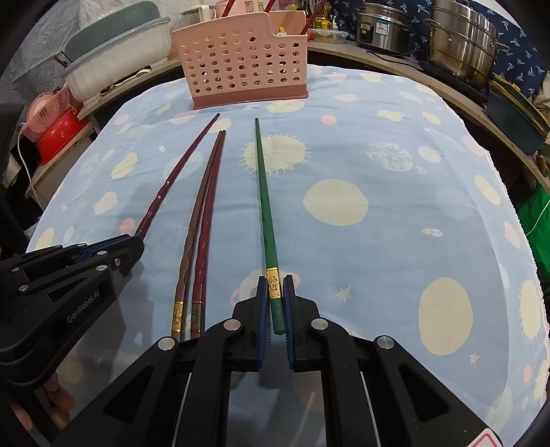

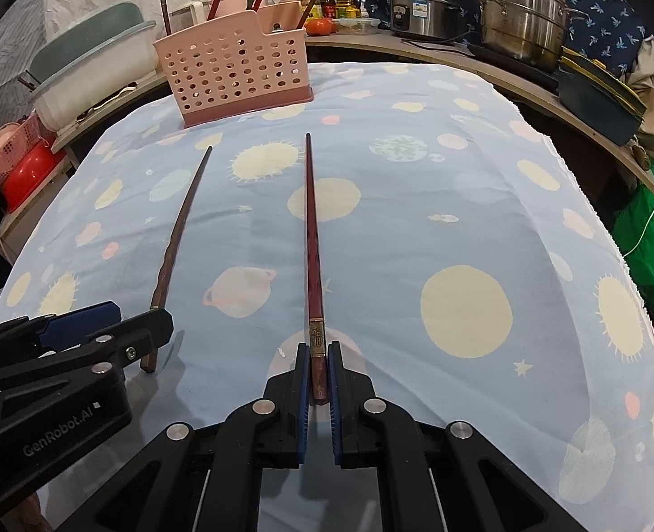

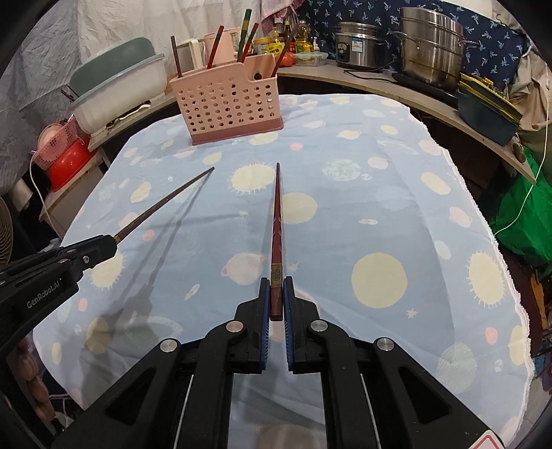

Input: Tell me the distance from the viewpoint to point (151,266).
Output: about 21.5 cm
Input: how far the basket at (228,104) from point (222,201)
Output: about 19.7 cm
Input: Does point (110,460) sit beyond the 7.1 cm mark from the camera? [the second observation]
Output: yes
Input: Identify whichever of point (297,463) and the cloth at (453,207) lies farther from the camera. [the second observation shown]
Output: the cloth at (453,207)
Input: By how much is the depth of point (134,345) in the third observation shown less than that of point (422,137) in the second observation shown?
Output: 8.5 cm
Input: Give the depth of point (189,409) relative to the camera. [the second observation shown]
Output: about 11.2 cm
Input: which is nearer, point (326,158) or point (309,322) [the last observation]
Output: point (309,322)
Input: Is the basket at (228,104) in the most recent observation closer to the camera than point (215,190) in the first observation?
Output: no
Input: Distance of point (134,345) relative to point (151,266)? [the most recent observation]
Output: about 9.5 cm
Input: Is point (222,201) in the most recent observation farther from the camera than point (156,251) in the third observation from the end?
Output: yes
